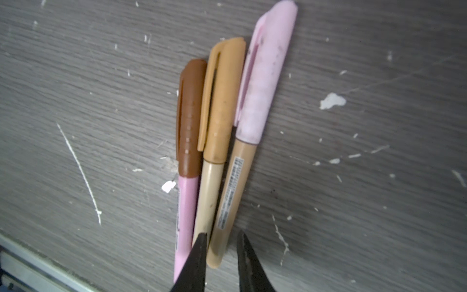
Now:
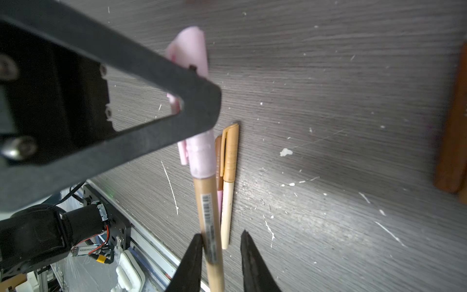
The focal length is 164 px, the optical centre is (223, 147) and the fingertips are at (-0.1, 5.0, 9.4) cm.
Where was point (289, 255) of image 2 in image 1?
[312, 275]
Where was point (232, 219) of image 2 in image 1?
[214, 229]
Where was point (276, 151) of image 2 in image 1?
[313, 99]
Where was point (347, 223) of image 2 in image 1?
[420, 220]
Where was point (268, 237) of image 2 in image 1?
[277, 251]
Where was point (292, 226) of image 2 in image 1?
[323, 230]
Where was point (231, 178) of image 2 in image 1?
[219, 157]
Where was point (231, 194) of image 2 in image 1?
[216, 185]
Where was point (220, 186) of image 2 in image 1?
[195, 170]
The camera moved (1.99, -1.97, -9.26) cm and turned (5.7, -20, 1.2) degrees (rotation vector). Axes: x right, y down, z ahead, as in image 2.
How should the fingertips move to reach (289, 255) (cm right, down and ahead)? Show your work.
Same point in image 1: (312, 275)
Lens distortion: small
Corrected for the turn = (312, 275) rotated by (-5.7, 20, -1.2) degrees = (432, 355)
Disparity in x = 432 − 289 = 143 px
Pixels from centre = 432 − 223 = 209 px
Depth = (focal length × move right − pixels from centre × move ahead) ÷ disparity = (164 × 1.99 − 209 × (-9.26)) ÷ 143 = (326.36 − (-1935.34)) ÷ 143 = 2261.7 ÷ 143 = 15.8 cm
Right of the camera ≈ 6.5 cm
Down from the camera ≈ 9.8 cm
Offset = (right, down, depth) − fingertips = (6.5, 9.8, 15.8) − (-0.1, 5.0, 9.4) = (6.6, 4.8, 6.4) cm
Would closing now pinch that exact spot? no
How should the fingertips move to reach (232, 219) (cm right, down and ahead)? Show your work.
Same point in image 1: (214, 229)
Lens distortion: small
Corrected for the turn = (214, 229) rotated by (-5.7, 20, -1.2) degrees = (276, 255)
Disparity in x = 276 − 232 = 44 px
Pixels from centre = 276 − 223 = 53 px
Depth = (focal length × move right − pixels from centre × move ahead) ÷ disparity = (164 × 1.99 − 53 × (-9.26)) ÷ 44 = (326.36 − (-490.78)) ÷ 44 = 817.14 ÷ 44 = 18.6 cm
Right of the camera ≈ 1.1 cm
Down from the camera ≈ 7.6 cm
Offset = (right, down, depth) − fingertips = (1.1, 7.6, 18.6) − (-0.1, 5.0, 9.4) = (1.2, 2.6, 9.2) cm
Would closing now pinch that exact spot? no
